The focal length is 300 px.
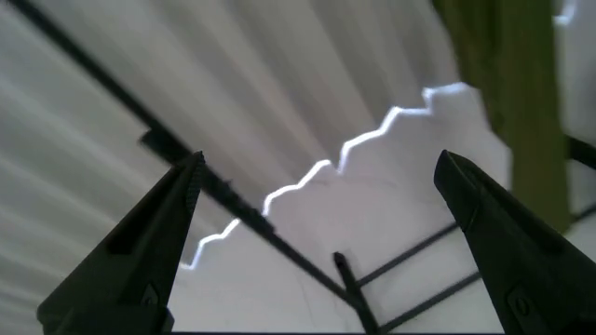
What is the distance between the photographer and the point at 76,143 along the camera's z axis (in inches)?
37.54

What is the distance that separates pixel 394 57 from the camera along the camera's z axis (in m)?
1.117

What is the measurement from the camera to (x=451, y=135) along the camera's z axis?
107.8 cm

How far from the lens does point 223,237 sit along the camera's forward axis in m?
1.346

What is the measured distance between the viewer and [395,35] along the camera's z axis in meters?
1.070

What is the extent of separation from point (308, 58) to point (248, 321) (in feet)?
2.999

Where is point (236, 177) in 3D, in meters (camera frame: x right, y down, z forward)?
(-0.239, 0.039, 1.201)

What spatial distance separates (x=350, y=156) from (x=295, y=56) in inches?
18.48

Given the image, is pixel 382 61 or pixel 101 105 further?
pixel 382 61

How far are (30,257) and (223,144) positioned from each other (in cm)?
81.2

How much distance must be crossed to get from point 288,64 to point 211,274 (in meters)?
0.878

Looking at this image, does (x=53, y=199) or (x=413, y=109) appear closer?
(x=53, y=199)

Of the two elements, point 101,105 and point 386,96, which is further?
point 386,96

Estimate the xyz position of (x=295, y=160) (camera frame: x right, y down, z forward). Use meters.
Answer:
(-0.004, -0.028, 1.249)

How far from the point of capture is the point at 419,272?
82.0cm

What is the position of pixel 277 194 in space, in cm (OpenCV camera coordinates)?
(-8.1, 11.6, 132.5)

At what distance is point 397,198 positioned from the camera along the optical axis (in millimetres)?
1014

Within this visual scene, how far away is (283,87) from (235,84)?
16.7cm

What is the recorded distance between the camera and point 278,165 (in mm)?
1237

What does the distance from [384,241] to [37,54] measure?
1102 mm

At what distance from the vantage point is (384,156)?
116.7 cm
